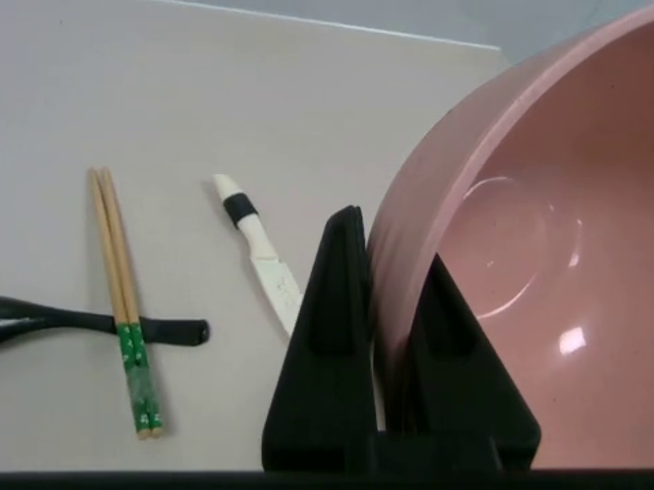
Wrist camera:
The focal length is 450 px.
point (83,291) depth (from camera): 316 millimetres
point (218,392) depth (from camera): 294 millimetres
point (577,437) depth (from camera): 146 millimetres
point (194,55) depth (from camera): 572 millimetres
